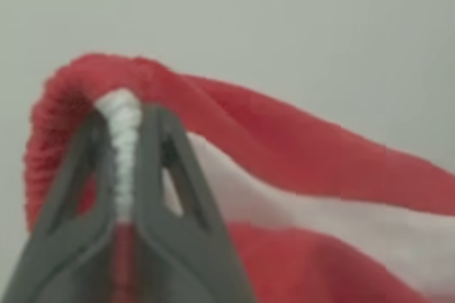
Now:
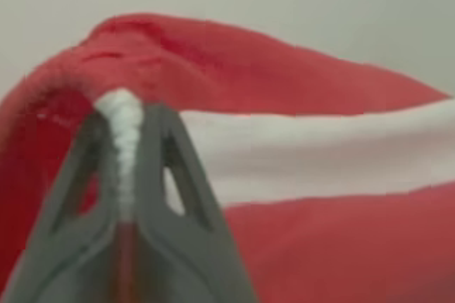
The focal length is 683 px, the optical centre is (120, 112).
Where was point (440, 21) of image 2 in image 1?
out of view
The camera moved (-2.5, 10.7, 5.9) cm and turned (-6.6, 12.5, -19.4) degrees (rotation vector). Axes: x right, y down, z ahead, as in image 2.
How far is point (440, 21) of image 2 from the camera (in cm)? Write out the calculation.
Same point in image 1: out of view, so can't triangulate
Depth ≈ 64.8 cm
